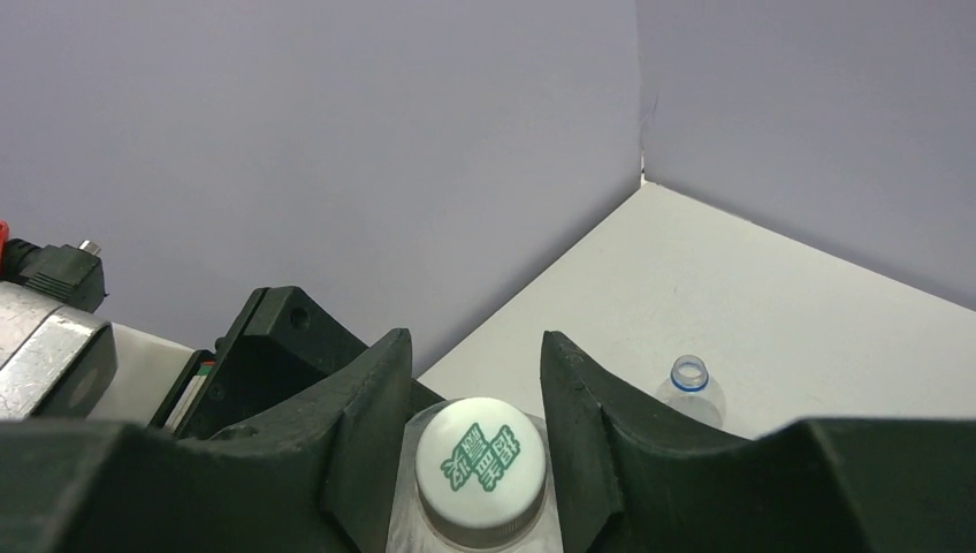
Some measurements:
### The white cap seen at 479,448, left or right of the fingertips, and how much? Reply in plain English.
Probably 2 millimeters right.

